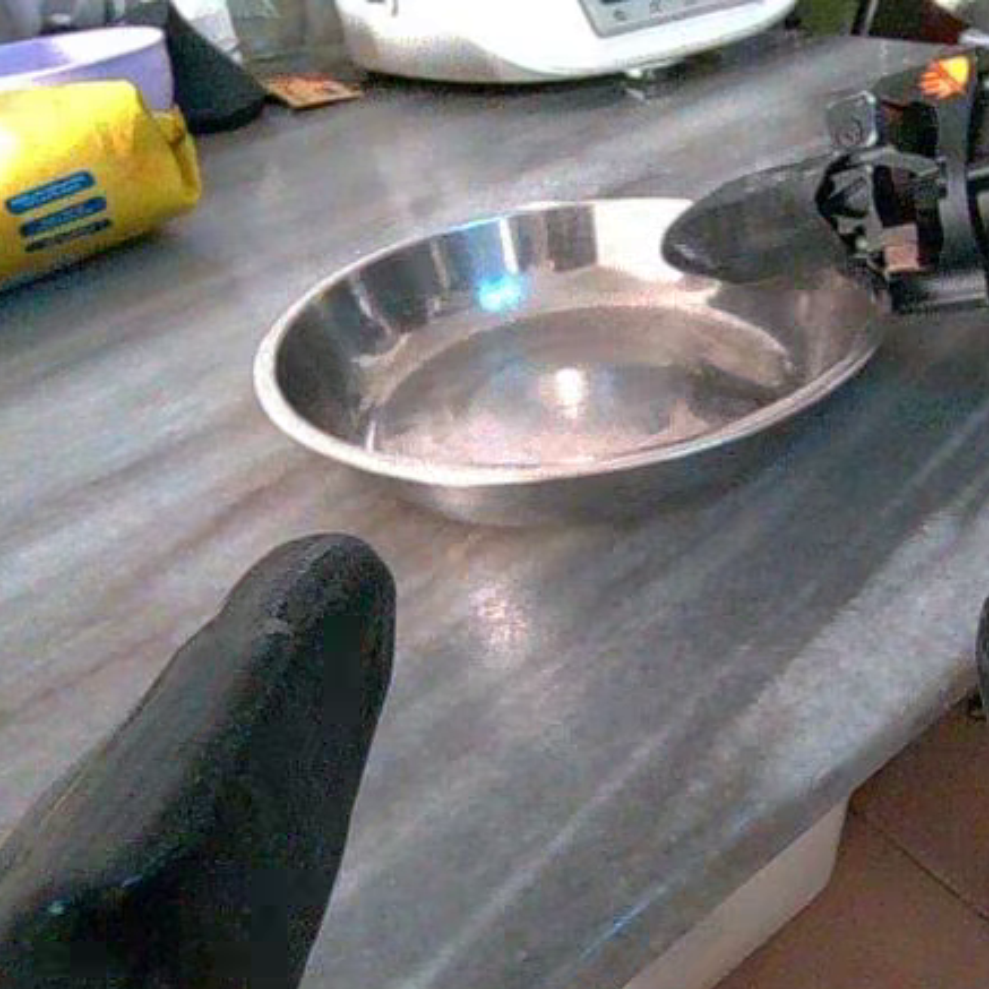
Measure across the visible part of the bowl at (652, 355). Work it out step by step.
Actual size ~ 14.4 cm
Edges: (256, 382), (877, 341)
Apparent size = sqrt((877 - 256)**2 + (382 - 341)**2) = 622 px
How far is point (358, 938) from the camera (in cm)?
13.5
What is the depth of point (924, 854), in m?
0.90
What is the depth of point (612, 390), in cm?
24.3
